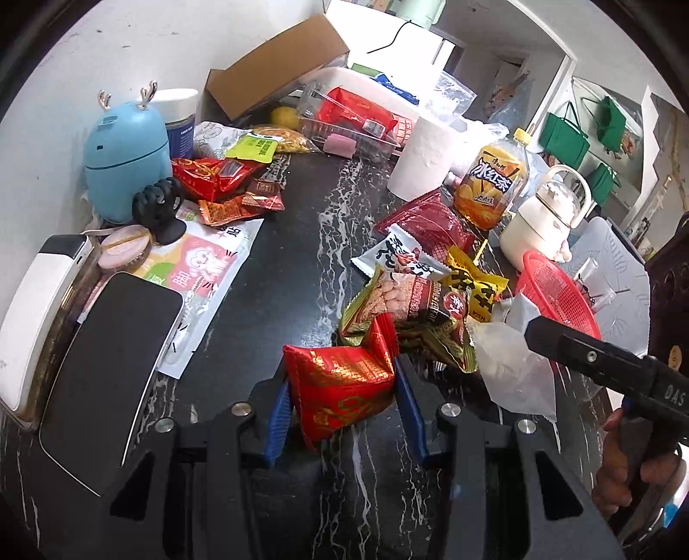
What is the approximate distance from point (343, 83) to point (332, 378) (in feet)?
1.699

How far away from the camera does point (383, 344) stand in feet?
0.379

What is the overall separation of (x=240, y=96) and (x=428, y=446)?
19.30 inches

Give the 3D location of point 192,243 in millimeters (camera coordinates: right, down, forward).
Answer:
(-123, -40, 189)

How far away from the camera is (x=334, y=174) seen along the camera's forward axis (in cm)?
36.2

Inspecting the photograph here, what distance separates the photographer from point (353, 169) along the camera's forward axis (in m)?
0.401

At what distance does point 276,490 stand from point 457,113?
83.9 cm

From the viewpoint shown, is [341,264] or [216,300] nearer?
[216,300]

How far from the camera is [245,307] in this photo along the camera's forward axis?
177 millimetres

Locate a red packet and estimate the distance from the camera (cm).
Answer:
(340, 384), 9.5 cm

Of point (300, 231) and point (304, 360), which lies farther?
point (300, 231)

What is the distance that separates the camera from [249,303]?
18.0cm

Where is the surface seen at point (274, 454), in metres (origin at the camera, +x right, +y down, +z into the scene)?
(-0.021, 0.049, 0.067)

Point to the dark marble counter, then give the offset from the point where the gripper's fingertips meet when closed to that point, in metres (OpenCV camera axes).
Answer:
[293, 241], offset (-0.045, -0.081, 0.106)

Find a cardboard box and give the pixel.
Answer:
(276,65)

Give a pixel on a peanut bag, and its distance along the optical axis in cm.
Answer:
[409,310], 16.5 cm

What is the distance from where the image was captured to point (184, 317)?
0.153 metres

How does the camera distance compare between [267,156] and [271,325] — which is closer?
[271,325]

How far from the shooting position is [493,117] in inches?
64.15

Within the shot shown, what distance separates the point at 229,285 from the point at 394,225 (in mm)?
160

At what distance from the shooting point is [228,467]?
0.051m

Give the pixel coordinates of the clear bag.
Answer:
[513,366]

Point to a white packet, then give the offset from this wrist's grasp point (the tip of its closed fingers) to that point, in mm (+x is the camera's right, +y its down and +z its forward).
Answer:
(396, 254), offset (47, -67, 95)
